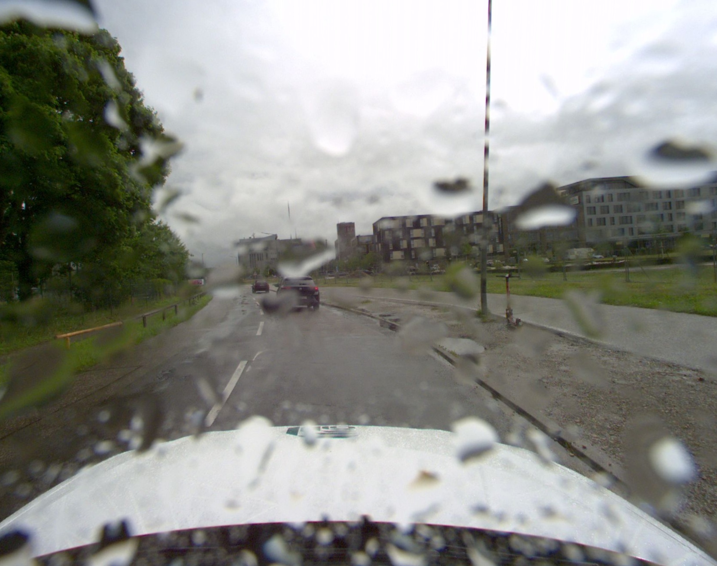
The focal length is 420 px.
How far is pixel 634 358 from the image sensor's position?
254 inches

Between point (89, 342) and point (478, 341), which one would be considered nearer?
point (478, 341)

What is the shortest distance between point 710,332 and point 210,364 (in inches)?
327

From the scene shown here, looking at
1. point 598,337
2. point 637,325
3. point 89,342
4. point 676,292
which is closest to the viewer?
point 598,337

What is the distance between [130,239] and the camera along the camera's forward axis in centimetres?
1424

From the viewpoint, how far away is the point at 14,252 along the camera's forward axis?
2401 centimetres

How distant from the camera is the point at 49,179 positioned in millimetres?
11773

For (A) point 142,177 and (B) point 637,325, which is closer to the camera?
(B) point 637,325

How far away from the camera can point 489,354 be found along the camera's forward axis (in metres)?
7.59

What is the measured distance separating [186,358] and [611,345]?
24.7ft

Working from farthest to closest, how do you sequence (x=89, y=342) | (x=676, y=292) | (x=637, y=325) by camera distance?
(x=676, y=292), (x=89, y=342), (x=637, y=325)

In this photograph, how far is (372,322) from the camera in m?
13.3

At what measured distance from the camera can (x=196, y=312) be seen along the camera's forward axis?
2068cm

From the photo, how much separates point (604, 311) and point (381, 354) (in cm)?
619

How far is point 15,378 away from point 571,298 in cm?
1416

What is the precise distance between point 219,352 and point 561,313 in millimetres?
8286

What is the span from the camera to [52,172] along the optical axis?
11.7 meters

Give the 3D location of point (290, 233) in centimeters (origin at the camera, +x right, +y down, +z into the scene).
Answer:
(-664, -461, 3889)

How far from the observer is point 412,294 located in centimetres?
2246

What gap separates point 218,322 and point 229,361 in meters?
7.72

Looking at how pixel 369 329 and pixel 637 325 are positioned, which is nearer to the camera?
pixel 637 325

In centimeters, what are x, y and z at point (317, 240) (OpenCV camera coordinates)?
(-412, -395, 3922)

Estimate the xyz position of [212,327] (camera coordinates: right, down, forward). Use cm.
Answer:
(-467, 138, 1286)
